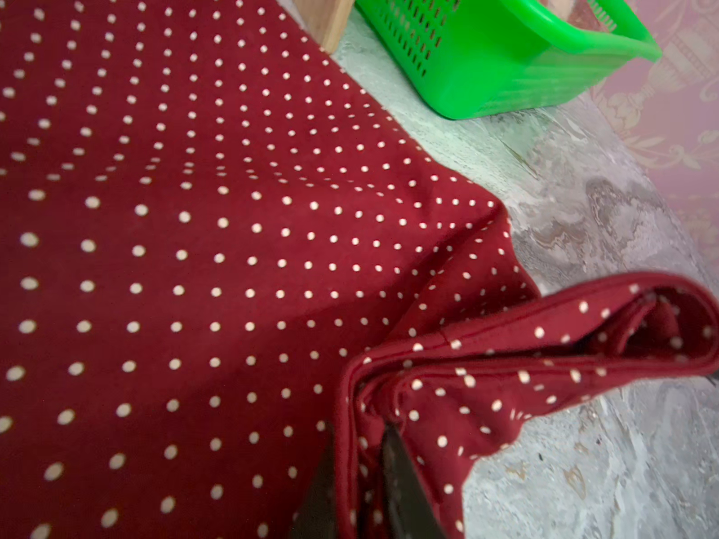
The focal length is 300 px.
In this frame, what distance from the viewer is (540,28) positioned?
0.17 metres

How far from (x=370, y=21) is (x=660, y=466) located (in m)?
0.39

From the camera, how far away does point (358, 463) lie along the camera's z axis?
8.2cm

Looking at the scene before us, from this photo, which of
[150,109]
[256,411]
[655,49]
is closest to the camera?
[256,411]

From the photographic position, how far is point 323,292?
13.0 centimetres

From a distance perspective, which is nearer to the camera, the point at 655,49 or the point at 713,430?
the point at 713,430

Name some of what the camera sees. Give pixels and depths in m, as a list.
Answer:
- skirt (171, 234): 0.107 m
- basket (519, 61): 0.208 m

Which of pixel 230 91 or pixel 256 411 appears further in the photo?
pixel 230 91

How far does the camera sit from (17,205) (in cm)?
9.3

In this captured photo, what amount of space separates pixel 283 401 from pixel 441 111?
0.813 feet

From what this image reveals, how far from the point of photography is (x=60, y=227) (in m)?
0.10

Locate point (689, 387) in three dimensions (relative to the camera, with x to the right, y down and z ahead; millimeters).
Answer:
(283, 95, 255)

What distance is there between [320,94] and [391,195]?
75mm

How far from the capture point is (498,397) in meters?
0.10

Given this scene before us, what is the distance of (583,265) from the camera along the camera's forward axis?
0.27 metres

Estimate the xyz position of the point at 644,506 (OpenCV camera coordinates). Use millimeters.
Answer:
(170, 132, 179)

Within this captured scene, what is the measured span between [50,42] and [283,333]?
15.6 cm

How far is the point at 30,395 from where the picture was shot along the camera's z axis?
8.3 cm
